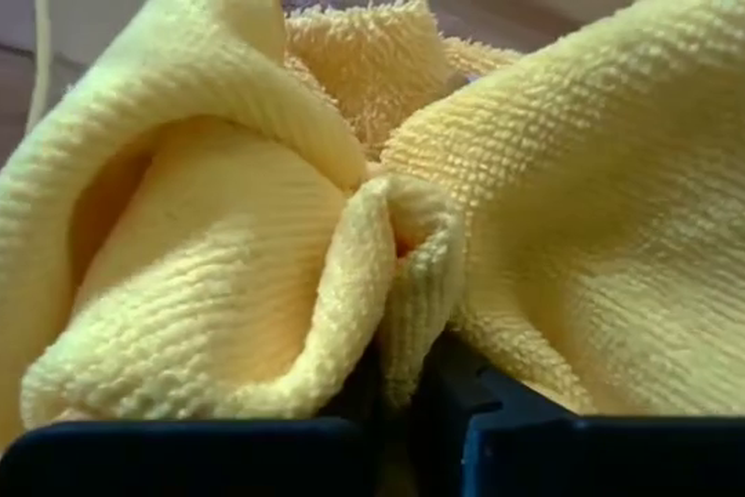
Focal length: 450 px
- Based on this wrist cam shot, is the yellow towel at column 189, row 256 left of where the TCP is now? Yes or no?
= Yes.
